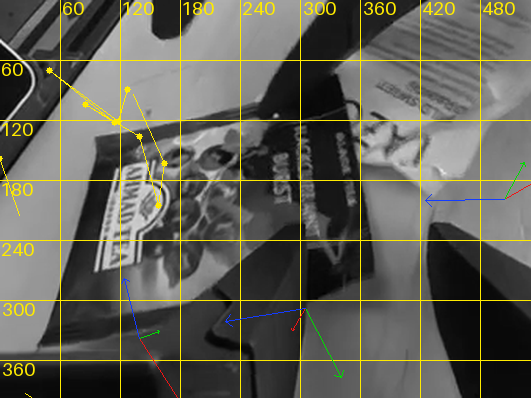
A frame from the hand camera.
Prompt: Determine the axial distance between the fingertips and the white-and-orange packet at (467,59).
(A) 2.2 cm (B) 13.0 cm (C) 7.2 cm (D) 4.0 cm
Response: (D)

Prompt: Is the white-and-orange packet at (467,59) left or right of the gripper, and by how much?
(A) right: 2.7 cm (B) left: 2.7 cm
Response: (A)

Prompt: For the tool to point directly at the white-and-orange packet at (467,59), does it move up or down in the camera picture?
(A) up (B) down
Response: (A)

